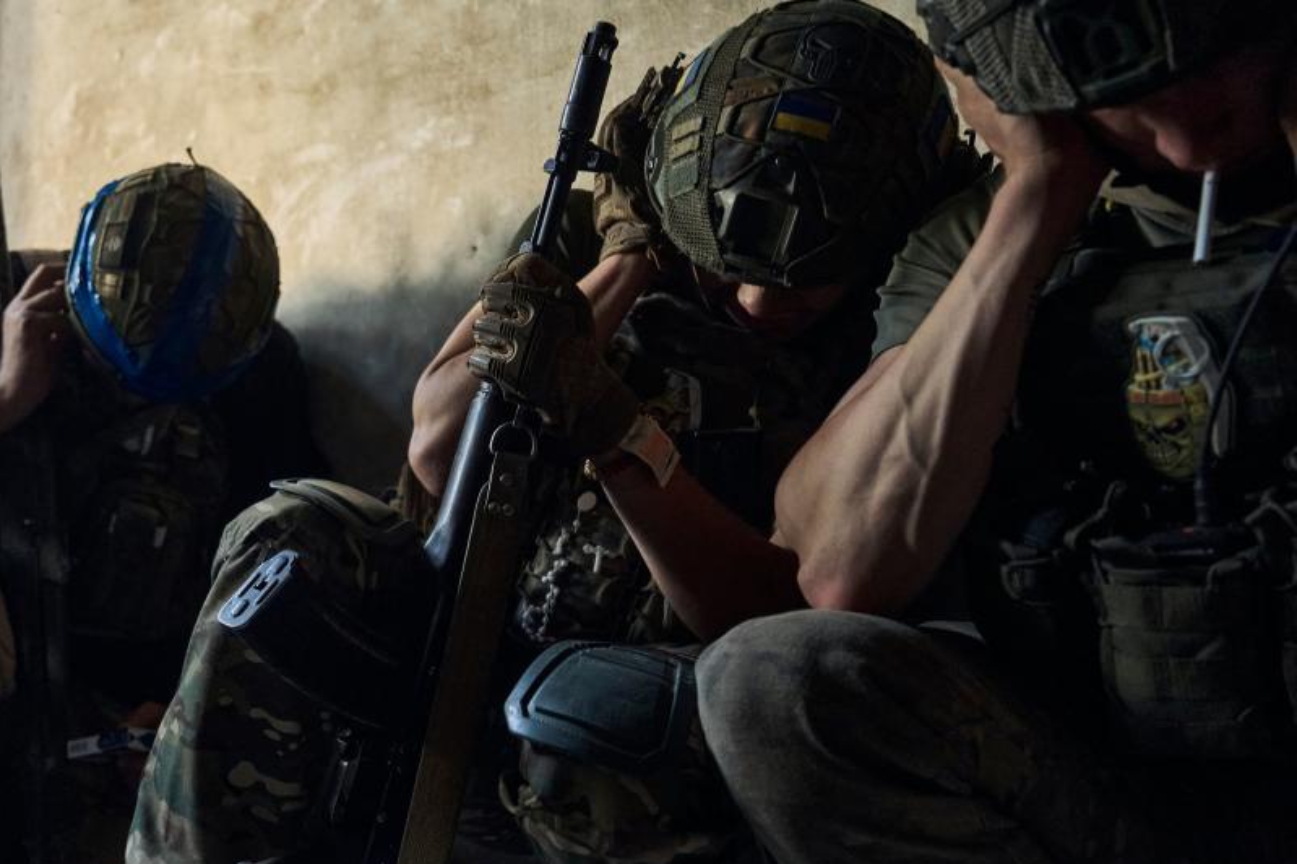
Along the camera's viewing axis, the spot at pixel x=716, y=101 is 1.75 m out.
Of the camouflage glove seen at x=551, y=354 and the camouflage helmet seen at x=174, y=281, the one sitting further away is the camouflage helmet.
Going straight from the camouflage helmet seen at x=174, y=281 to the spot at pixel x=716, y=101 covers 0.84 m.
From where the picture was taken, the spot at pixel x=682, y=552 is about 1.73 m away.
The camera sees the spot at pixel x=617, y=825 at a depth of 1.54 m.
